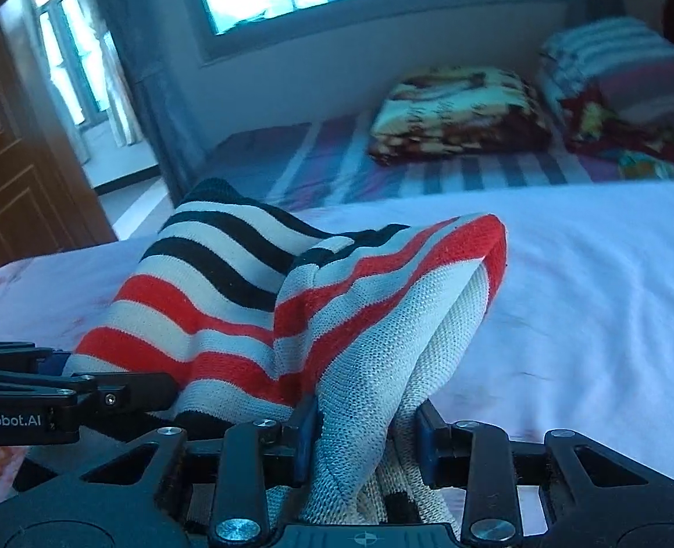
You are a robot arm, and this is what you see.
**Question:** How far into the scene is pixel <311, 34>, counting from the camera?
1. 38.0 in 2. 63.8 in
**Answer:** 2

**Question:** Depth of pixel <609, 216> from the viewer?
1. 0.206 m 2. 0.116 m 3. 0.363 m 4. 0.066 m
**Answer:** 3

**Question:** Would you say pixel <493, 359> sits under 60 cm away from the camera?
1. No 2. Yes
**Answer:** 2

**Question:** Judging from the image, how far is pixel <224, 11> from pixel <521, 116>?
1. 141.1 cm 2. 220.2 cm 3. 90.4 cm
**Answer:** 1

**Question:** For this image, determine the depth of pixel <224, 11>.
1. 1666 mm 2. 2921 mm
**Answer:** 1

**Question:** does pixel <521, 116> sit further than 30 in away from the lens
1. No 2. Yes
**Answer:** 2

